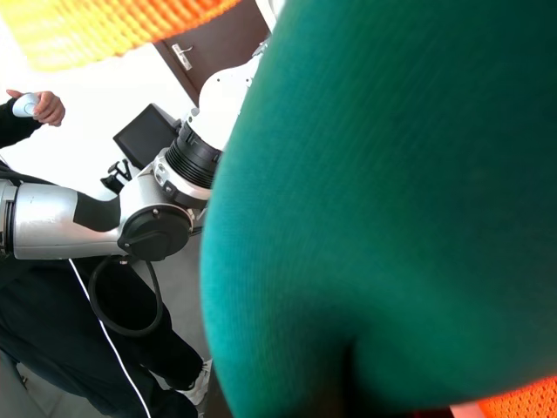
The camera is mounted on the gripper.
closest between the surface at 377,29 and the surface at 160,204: the surface at 377,29
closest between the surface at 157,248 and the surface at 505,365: the surface at 505,365
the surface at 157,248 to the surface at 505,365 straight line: 12.2 inches
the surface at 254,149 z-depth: 2.2 inches
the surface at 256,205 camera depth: 2.2 inches
